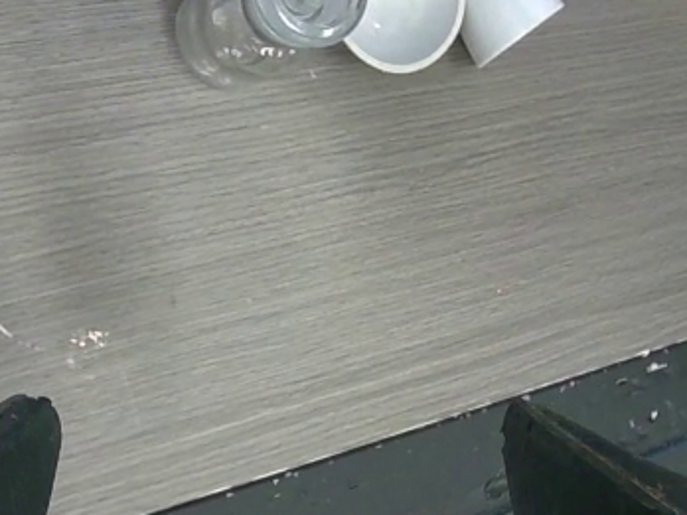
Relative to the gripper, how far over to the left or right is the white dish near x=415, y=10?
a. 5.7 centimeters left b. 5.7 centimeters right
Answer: b. 5.7 centimeters right
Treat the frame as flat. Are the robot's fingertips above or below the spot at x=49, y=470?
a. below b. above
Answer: b. above
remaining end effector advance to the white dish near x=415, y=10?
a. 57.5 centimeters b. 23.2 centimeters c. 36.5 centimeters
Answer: b. 23.2 centimeters
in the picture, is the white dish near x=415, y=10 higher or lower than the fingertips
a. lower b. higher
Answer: b. higher
